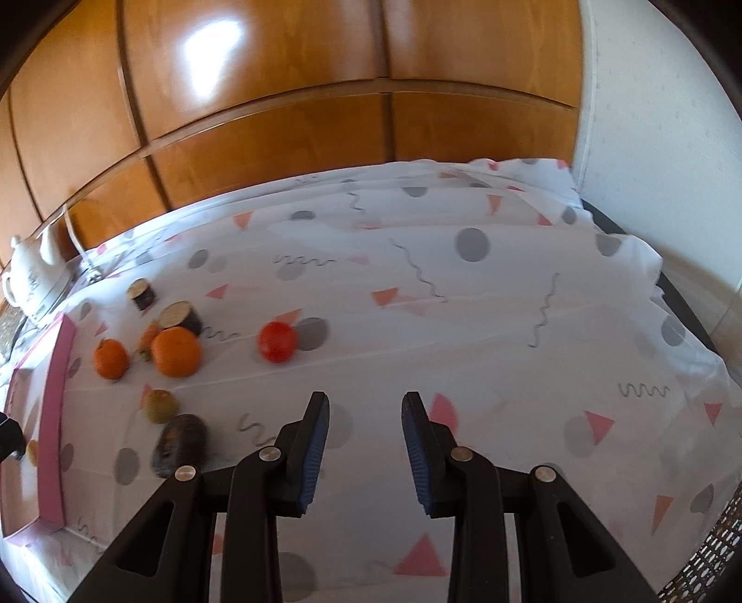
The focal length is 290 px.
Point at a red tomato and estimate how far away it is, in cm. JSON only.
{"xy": [277, 337], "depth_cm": 19.2}
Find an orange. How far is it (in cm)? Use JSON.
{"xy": [176, 348], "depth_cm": 18.2}
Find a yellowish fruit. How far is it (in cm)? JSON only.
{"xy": [161, 405], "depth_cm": 15.9}
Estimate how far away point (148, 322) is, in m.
0.245
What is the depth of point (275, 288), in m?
0.258
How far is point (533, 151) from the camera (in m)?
0.382
